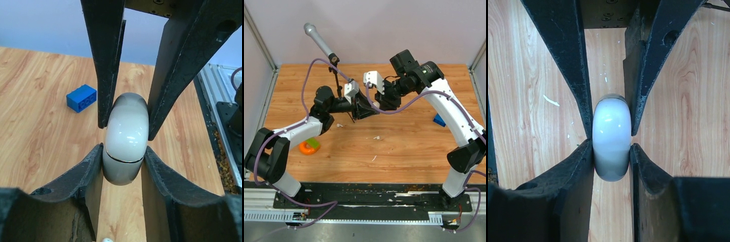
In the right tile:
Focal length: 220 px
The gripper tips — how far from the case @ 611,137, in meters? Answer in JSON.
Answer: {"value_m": 0.033}
